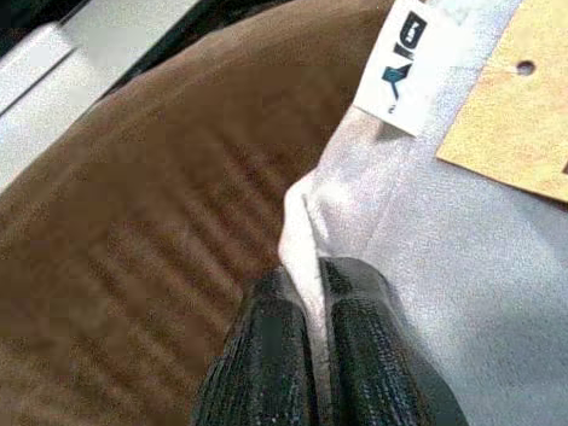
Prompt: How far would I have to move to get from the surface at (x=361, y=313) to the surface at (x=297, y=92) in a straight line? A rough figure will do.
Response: My estimate is 41 cm.

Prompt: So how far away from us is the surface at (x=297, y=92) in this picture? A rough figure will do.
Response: 46 cm from the camera.

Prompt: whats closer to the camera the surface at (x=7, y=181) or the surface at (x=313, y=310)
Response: The surface at (x=313, y=310) sits closer.

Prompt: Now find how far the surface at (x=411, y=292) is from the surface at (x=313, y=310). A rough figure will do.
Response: 2 cm or so.

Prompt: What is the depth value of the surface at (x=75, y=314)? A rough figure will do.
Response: Close to 46 cm.

